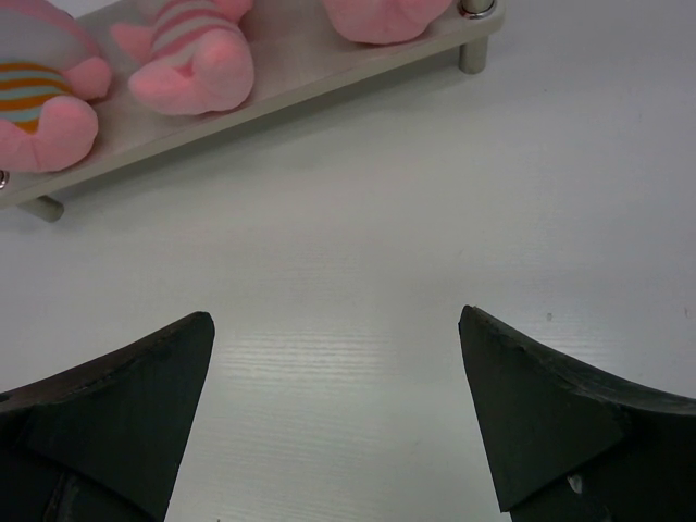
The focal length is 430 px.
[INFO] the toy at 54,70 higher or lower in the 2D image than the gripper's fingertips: Higher
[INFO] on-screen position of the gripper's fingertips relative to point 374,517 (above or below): Above
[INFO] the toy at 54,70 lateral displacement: Left: 244 millimeters
